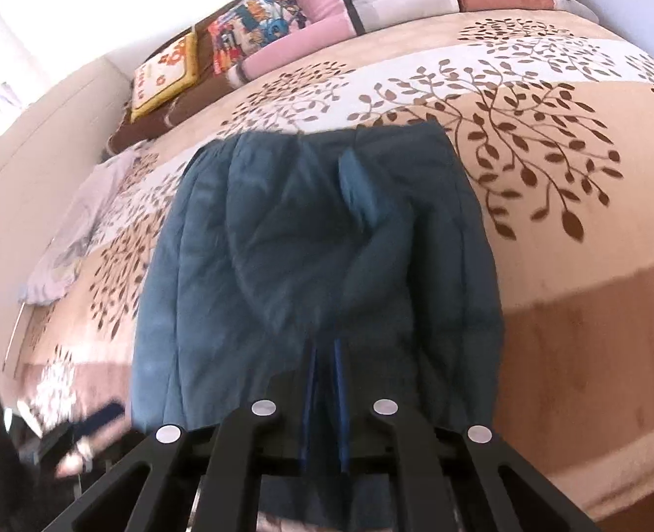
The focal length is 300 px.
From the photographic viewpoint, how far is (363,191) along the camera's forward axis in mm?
167

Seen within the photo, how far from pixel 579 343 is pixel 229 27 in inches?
49.52

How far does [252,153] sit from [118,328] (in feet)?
1.30

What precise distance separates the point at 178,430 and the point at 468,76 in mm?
548

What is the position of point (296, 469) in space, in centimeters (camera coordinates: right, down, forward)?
(-0.7, 4.9, 6.1)

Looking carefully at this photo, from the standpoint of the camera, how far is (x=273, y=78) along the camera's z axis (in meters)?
0.73

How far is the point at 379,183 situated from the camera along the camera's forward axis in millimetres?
169

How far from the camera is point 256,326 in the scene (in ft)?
0.49

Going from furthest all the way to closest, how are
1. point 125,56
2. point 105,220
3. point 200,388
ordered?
point 125,56, point 105,220, point 200,388

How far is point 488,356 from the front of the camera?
0.14 metres

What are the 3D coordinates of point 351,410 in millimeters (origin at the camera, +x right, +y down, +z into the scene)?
(7, 39, 77)

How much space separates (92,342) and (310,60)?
0.86 m

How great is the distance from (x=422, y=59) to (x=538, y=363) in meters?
0.56

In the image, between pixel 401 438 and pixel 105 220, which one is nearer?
pixel 401 438

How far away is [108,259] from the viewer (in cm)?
56.2

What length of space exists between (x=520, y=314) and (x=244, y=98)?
2.731 feet

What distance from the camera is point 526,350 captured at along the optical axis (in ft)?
0.59

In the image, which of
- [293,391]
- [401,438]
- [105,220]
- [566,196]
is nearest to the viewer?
[401,438]

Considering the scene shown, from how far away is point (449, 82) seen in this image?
391 millimetres

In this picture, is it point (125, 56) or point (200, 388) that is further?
point (125, 56)

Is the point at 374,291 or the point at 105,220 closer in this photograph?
the point at 374,291

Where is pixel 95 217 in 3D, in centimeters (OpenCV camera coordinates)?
(-73.1, -16.1, 75.0)

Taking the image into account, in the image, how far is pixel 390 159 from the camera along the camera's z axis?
201 millimetres
